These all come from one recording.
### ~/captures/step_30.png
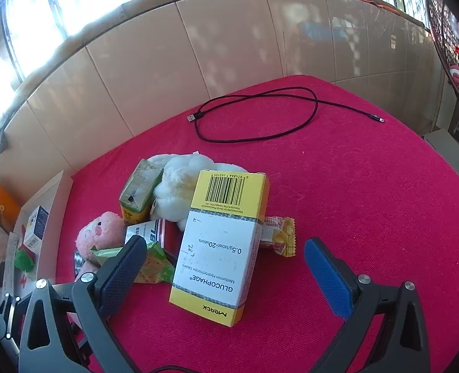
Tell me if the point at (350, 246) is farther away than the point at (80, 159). no
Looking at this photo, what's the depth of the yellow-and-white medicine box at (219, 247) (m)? 0.133 m
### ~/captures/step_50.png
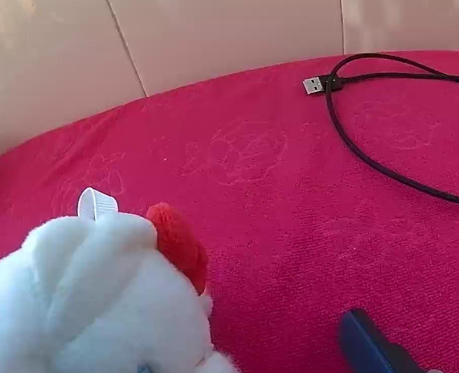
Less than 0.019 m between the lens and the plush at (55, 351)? no
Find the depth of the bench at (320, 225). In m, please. 0.147 m
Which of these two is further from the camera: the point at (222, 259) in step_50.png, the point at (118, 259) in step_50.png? the point at (222, 259) in step_50.png
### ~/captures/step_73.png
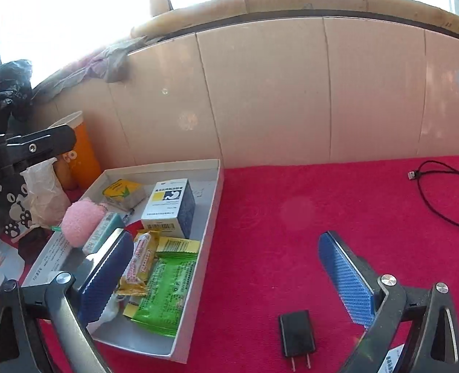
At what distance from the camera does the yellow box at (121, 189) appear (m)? 0.357 m
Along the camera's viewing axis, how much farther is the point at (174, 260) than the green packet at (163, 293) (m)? 0.038 m
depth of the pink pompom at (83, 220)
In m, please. 0.254 m
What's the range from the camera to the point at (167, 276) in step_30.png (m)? 0.154 m
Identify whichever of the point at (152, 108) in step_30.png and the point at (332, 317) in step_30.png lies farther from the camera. the point at (152, 108) in step_30.png
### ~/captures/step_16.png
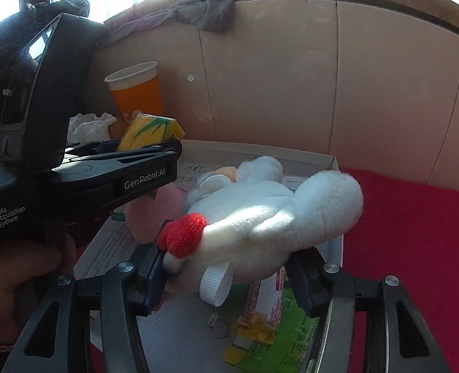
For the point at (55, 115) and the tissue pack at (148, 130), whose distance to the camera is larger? the tissue pack at (148, 130)
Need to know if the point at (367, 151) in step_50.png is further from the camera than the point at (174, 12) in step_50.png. no
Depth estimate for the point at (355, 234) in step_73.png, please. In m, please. 0.245 m
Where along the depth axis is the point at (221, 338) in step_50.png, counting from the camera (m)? 0.118 m
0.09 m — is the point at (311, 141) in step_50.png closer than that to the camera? no
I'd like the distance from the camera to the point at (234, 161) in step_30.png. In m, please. 0.244 m
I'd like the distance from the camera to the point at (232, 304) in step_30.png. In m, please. 0.115 m
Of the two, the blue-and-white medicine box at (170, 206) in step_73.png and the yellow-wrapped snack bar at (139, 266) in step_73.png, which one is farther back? the blue-and-white medicine box
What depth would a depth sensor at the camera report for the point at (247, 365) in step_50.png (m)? 0.107 m
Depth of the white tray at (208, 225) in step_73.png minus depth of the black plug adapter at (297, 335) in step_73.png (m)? 0.112 m
